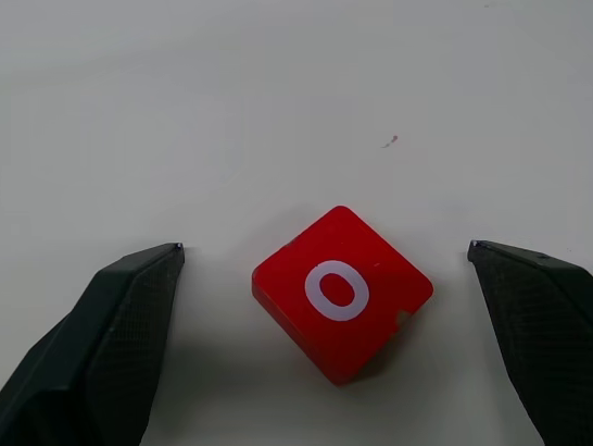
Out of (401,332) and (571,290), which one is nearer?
(571,290)

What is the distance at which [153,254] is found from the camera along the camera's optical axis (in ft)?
0.283

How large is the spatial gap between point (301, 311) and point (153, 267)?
0.033m

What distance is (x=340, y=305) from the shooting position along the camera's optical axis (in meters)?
0.095

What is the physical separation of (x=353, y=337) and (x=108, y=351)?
0.050m

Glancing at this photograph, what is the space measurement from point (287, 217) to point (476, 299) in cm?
5.4

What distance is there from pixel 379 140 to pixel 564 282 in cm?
7.3

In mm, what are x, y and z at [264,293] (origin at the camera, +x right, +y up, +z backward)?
(-7, -15, -95)

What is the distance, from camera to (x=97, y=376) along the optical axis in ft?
0.196

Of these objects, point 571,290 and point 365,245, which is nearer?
point 571,290

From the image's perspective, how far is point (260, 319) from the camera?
0.106 metres

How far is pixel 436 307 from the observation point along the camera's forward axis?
11.2 centimetres

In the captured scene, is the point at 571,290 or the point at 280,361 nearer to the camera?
the point at 571,290

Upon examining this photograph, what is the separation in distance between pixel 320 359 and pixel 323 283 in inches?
0.64

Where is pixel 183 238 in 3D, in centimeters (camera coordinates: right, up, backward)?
(-3.0, -0.4, -11.1)

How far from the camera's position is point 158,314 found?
0.082 metres

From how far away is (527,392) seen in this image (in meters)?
0.081

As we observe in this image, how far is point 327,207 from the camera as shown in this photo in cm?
12.2

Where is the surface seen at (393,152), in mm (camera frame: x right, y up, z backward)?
(30, 22, -132)

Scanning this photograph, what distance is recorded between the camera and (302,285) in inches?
3.77
